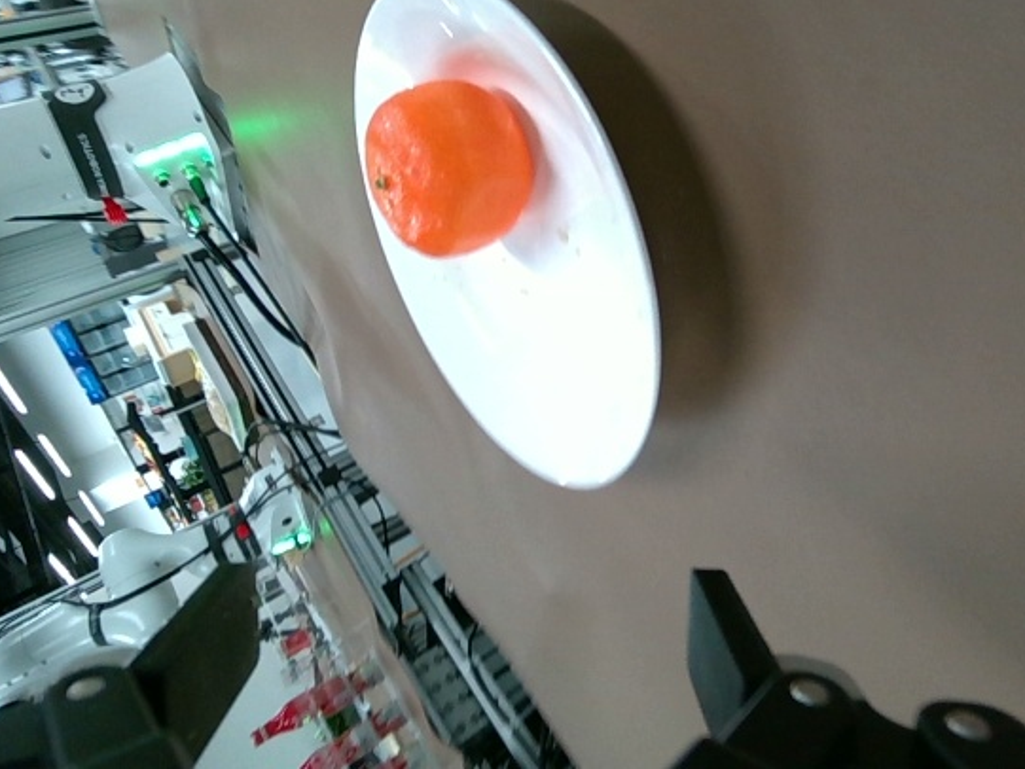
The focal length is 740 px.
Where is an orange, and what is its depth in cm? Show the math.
Location: (449, 158)
Endpoints: (422, 86), (476, 248)
Span in the image = √((476 - 422)² + (248 - 86)²) = 171 px
Physical span ≈ 6.7 cm
Distance = focal length × physical span / span in the image = 740 × 6.7 / 171 = 29.0 cm
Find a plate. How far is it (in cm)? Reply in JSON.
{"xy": [537, 324], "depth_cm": 33.6}
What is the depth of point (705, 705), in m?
0.132
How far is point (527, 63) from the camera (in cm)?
24.8
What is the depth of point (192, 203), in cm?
85.1
